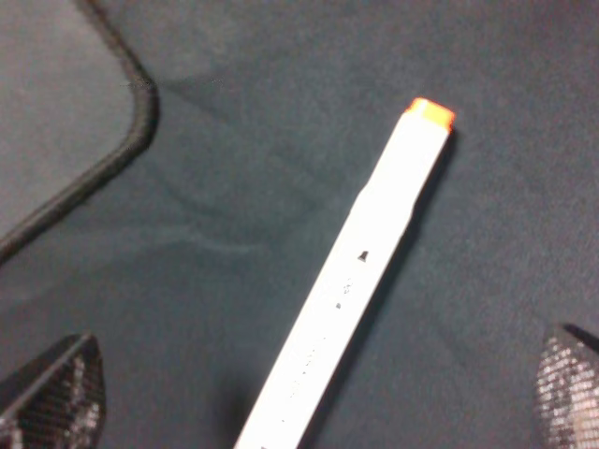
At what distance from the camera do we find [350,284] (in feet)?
0.507

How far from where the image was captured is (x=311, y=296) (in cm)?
15.7

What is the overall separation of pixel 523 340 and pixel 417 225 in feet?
0.149

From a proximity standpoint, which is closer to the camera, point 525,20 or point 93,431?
point 93,431

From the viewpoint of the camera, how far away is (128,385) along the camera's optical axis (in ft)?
0.570

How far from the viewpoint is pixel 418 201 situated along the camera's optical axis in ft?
0.551

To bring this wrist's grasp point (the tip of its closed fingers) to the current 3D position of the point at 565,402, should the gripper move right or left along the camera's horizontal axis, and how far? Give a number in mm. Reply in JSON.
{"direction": "right", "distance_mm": 45}

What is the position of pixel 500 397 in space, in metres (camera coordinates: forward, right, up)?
(0.168, 0.060, -0.050)

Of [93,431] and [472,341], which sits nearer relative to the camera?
[93,431]

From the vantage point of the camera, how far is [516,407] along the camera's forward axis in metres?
0.167

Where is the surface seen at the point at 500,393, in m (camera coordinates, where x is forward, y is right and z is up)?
(0.168, 0.060, -0.049)

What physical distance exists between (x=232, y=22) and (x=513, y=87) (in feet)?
0.279

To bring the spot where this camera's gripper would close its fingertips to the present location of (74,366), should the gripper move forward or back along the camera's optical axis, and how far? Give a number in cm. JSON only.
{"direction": "back", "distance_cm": 1.8}

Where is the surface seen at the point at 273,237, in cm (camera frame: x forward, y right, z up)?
(17.1, -0.7, -0.3)

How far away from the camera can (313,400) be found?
6.20 inches

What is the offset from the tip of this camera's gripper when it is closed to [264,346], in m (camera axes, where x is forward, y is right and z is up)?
(0.052, -0.015, -0.005)

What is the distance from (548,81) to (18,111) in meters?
0.158

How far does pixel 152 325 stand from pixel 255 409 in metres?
0.042

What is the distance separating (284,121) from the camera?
170 millimetres

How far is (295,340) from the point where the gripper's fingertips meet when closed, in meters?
0.036

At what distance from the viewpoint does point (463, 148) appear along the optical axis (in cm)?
16.7

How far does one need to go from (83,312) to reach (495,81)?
0.142 m

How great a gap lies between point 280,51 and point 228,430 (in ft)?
0.379

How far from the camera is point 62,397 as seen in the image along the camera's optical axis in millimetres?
98

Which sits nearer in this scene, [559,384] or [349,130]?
[559,384]
